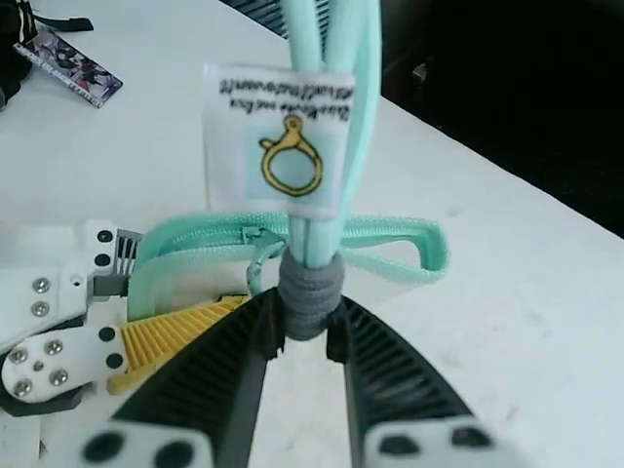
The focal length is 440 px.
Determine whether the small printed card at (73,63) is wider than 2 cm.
yes
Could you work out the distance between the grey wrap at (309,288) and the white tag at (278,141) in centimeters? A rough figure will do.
That's roughly 4 cm.
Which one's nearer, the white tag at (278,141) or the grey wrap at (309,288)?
The white tag is closer.
